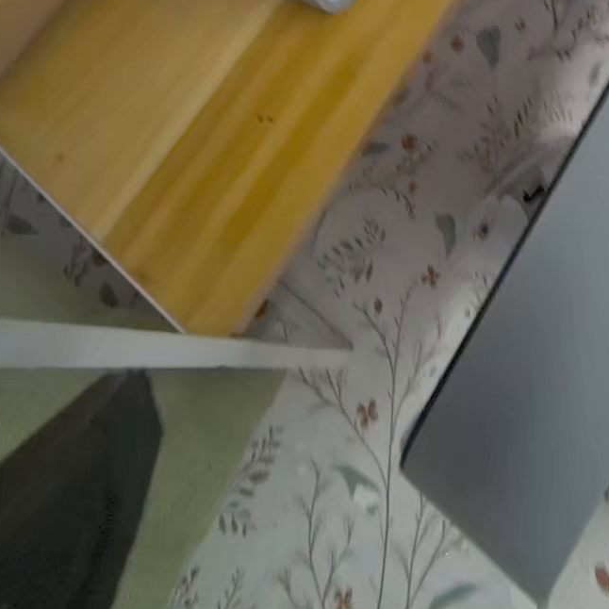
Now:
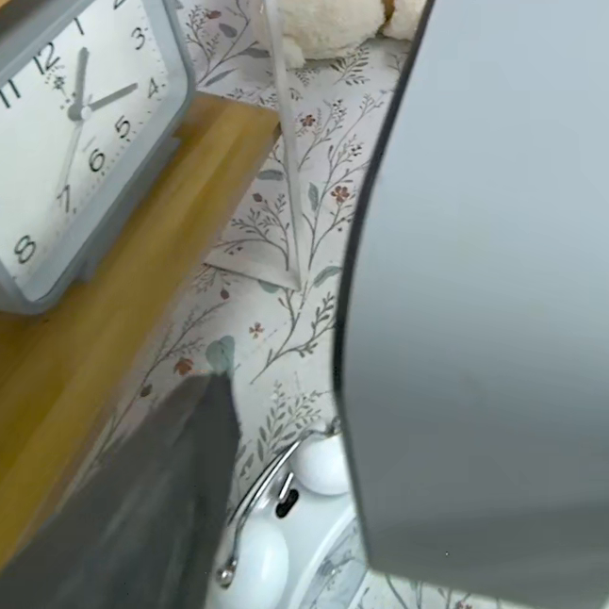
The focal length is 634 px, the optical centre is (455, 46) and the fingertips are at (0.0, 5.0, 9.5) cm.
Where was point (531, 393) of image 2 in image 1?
out of view
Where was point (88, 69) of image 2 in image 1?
out of view
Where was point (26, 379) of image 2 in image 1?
[332, 56]
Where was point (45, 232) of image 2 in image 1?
out of view
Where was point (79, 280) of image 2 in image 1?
out of view
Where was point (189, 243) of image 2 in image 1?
out of view
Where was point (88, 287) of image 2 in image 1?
out of view
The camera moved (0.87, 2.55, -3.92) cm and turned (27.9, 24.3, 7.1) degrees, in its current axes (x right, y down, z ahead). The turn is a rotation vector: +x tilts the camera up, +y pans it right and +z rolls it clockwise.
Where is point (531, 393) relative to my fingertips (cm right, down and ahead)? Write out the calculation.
Same point in image 1: out of view, so can't triangulate
Estimated depth ≈ 6.6 cm
Right of the camera ≈ 0.8 cm
Down from the camera ≈ 3.4 cm
Offset = (right, down, depth) - fingertips = (0.8, 3.4, 6.6) - (0.0, 5.0, 9.5) = (0.8, -1.6, -2.9) cm
If I closed now, would that point be between the fingertips? no
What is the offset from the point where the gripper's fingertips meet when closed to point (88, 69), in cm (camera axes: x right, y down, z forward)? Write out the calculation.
Same point in image 1: out of view, so can't triangulate
Estimated depth ≈ 29.1 cm
Right of the camera = (x - centre x) × depth / focal length = (88 - 455) × 29.1 / 634 = -16.8 cm
Down from the camera = (y - centre y) × depth / focal length = (69 - 46) × 29.1 / 634 = 1.1 cm
Offset = (right, down, depth) - fingertips = (-16.8, 1.1, 29.1) - (0.0, 5.0, 9.5) = (-16.8, -3.9, 19.6) cm
If I closed now, would that point be between the fingertips? no
